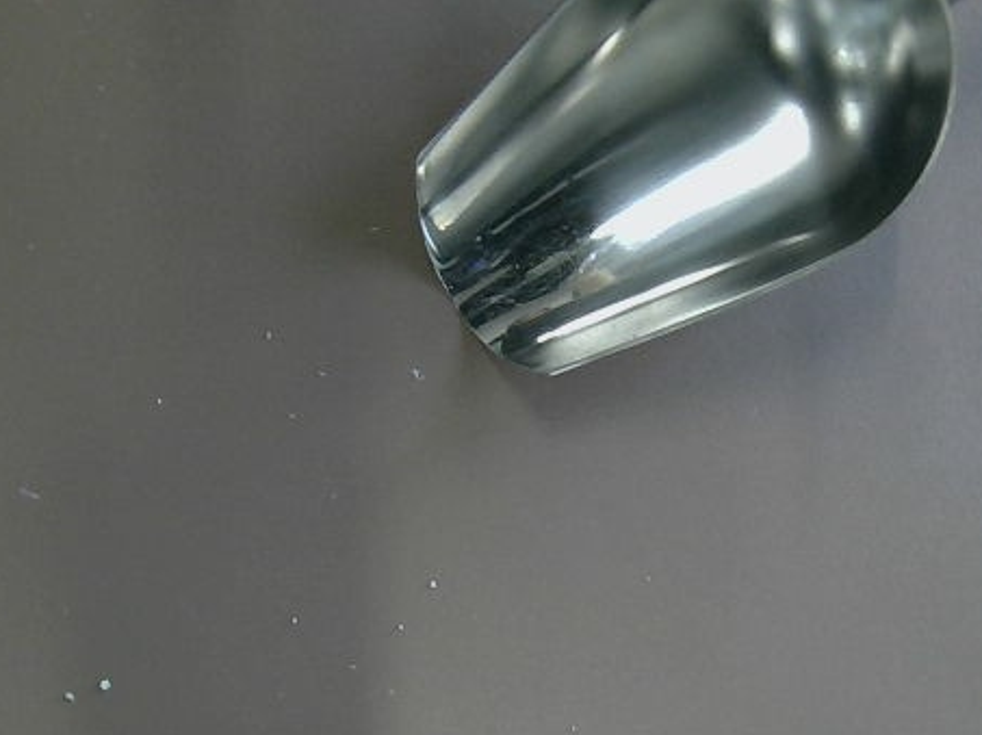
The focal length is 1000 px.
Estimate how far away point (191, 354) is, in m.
0.295
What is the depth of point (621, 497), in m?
0.305
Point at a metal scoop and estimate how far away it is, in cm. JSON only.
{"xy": [673, 152], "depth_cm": 27.1}
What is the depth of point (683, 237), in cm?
27.5
